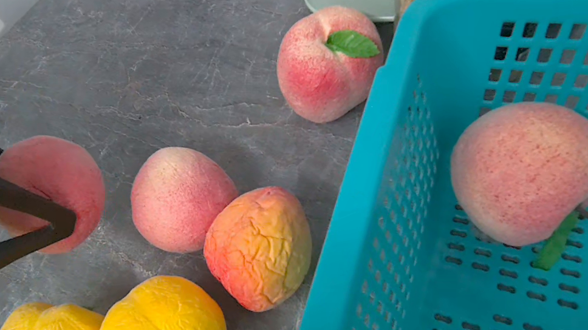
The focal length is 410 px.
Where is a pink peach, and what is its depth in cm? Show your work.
Pixel: (181, 191)
Endpoints: (148, 241), (206, 156)
Apparent size = sqrt((206 - 148)^2 + (241 - 156)^2) = 103 px
Real size ≈ 6.8 cm
Distance = focal length * real size / apparent size = 410 * 6.8 / 103 = 27.1 cm
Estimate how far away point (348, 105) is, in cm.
30.6
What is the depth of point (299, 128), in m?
0.345
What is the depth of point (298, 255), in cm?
24.6
